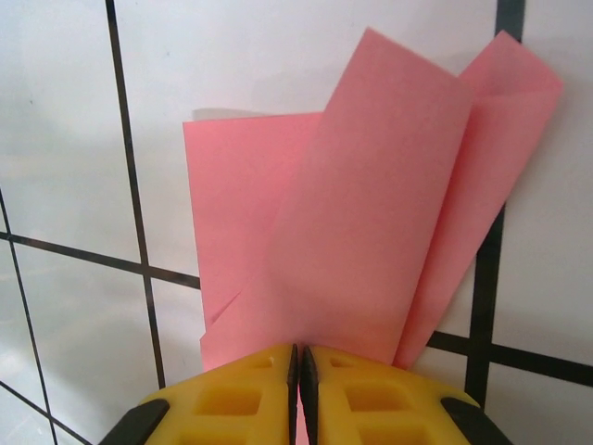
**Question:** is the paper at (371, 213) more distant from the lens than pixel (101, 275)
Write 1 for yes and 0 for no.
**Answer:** 0

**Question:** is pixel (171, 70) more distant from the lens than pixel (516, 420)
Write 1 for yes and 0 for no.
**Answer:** 1

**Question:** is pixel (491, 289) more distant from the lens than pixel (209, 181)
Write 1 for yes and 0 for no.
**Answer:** 0

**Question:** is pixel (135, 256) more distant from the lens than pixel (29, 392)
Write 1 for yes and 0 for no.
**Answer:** 0

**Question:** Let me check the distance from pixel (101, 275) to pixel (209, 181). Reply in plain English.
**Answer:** 0.072 metres

